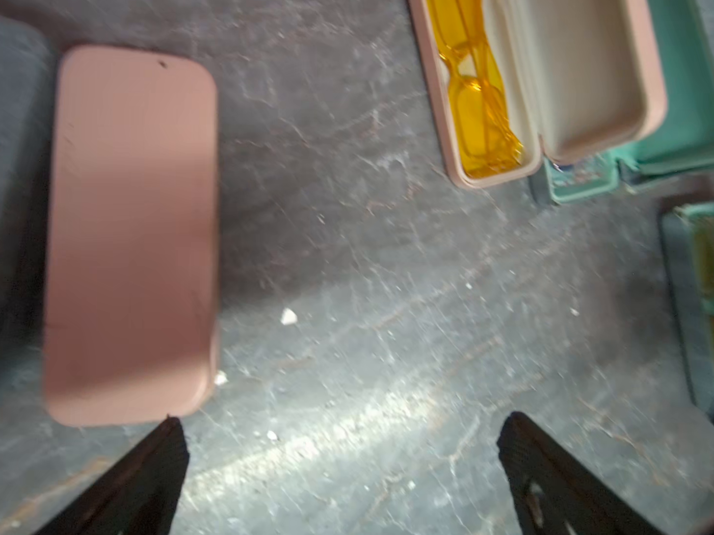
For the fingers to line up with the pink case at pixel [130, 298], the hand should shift 97 mm to the left.
